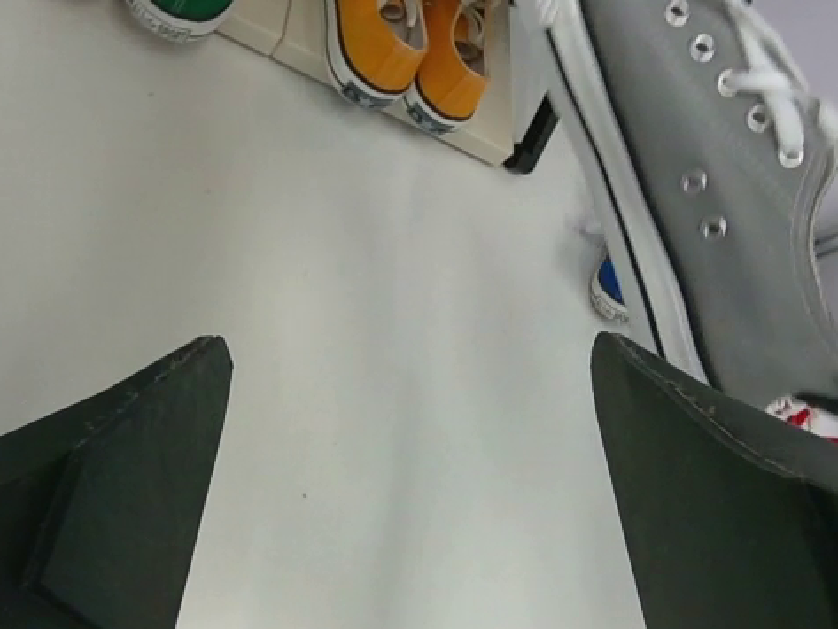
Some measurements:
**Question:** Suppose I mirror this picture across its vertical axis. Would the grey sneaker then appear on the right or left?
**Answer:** left

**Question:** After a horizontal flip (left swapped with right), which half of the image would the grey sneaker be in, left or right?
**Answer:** left

